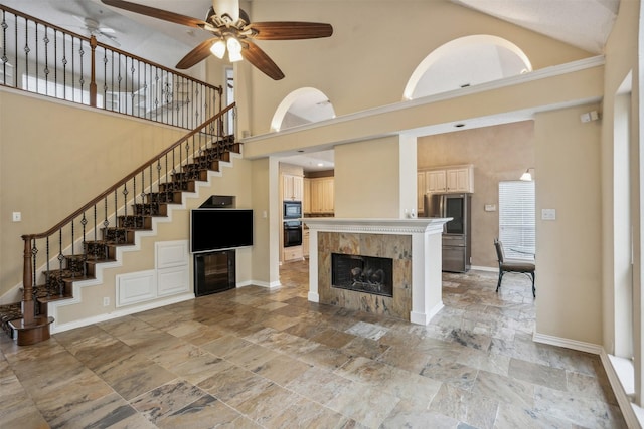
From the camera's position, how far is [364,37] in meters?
4.16

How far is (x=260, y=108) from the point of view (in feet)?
18.2

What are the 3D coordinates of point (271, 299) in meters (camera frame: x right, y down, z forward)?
(-0.81, 1.37, 4.81)

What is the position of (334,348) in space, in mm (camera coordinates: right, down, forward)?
(128, 1365, 3066)

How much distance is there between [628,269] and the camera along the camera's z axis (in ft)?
8.07

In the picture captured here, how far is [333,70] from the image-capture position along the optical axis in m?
4.50

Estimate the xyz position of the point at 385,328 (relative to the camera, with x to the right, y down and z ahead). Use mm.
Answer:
(764, 1359, 3592)

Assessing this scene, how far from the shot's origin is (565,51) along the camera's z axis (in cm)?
288

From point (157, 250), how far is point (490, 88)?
4.81 meters

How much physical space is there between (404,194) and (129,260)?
3.88 meters

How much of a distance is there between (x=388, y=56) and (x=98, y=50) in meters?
7.21

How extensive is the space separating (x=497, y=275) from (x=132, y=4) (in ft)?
23.6

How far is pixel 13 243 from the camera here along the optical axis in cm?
403

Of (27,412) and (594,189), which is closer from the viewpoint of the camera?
(27,412)

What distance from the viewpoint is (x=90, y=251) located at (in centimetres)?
446

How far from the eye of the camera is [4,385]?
241 centimetres

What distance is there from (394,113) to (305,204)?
636 cm

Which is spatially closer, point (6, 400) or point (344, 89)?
point (6, 400)

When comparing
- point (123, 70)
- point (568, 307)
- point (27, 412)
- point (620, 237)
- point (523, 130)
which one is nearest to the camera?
point (27, 412)

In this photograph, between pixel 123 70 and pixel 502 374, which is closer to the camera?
pixel 502 374

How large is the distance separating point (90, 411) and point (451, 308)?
160 inches

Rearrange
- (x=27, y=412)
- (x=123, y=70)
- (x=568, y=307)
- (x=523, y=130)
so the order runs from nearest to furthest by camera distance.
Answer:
(x=27, y=412), (x=568, y=307), (x=523, y=130), (x=123, y=70)

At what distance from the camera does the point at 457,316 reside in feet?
12.9
